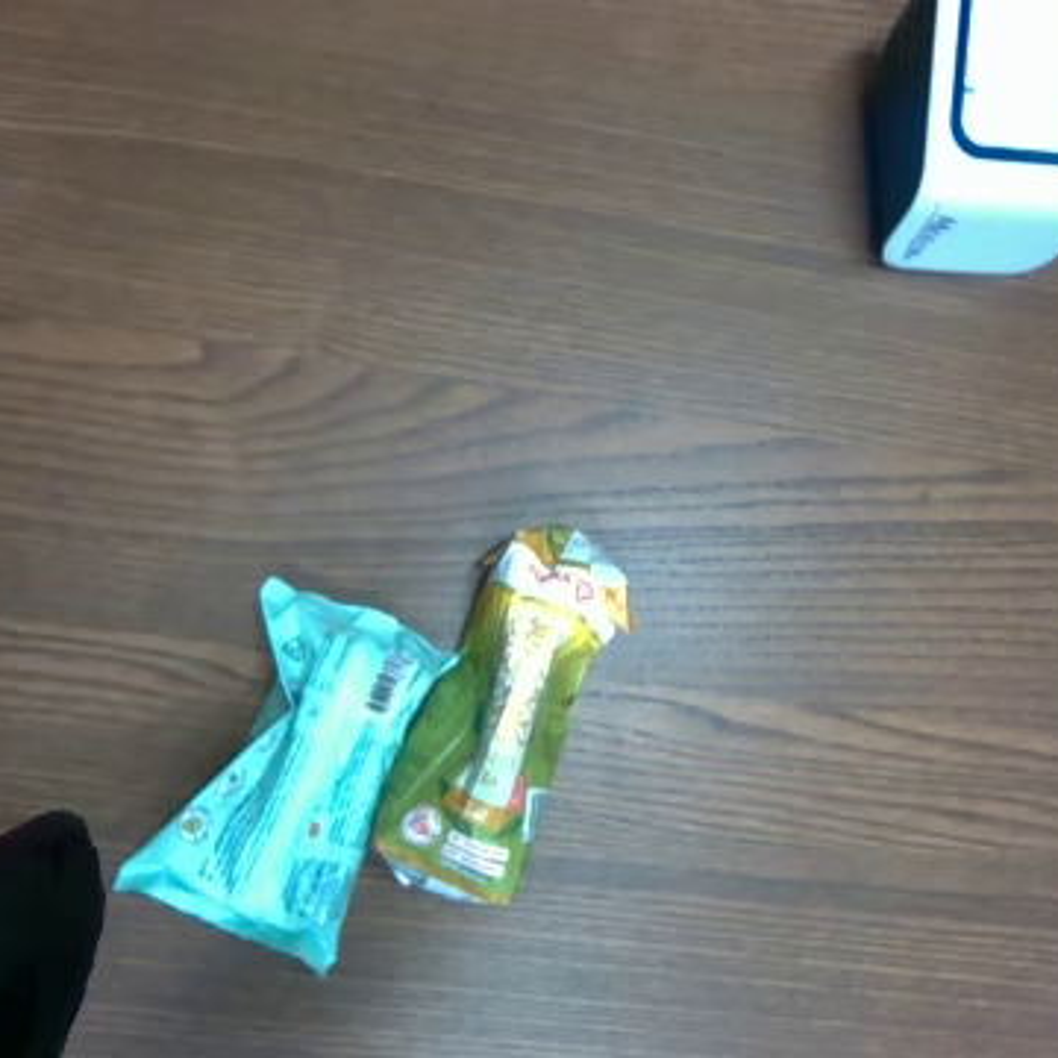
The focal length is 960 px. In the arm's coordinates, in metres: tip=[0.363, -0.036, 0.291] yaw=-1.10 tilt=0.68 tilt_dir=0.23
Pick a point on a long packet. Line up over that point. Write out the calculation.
Long packet: at (474, 774)
Spot straight below the gripper: (446, 764)
Offset right in the picture ~ 0.010 m
Offset up in the picture ~ -0.004 m
Picture right, in the arm's axes = (cos(yaw), sin(yaw)) = (cos(-1.10), sin(-1.10)) = (0.454, -0.891)
Picture up, in the arm's axes = (-sin(yaw), cos(yaw)) = (0.891, 0.454)
Move = offset right * picture right + offset up * picture up = 0.010 * (0.454, -0.891) + (-0.004) * (0.891, 0.454) = (0.001, -0.011) m
Target = tip + move = (0.363, -0.036) + (0.001, -0.011) = (0.364, -0.047) m
Length of the move = sqrt(0.001**2 + (-0.011)**2) = 0.011 m
Lined up already (within 0.02 m)? 0.011 < 0.02, so yes
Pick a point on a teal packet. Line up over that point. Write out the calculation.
Teal packet: at (251, 862)
Spot straight below the gripper: (446, 764)
Offset right in the picture ~ -0.067 m
Offset up in the picture ~ -0.034 m
Picture right, in the arm's axes = (cos(yaw), sin(yaw)) = (cos(-1.10), sin(-1.10)) = (0.454, -0.891)
Picture up, in the arm's axes = (-sin(yaw), cos(yaw)) = (0.891, 0.454)
Move = offset right * picture right + offset up * picture up = -0.067 * (0.454, -0.891) + (-0.034) * (0.891, 0.454) = (-0.061, 0.044) m
Target = tip + move = (0.363, -0.036) + (-0.061, 0.044) = (0.302, 0.008) m
Length of the move = sqrt((-0.061)**2 + 0.044**2) = 0.075 m
Lined up already (within 0.02 m)? 0.075 >= 0.02, so no
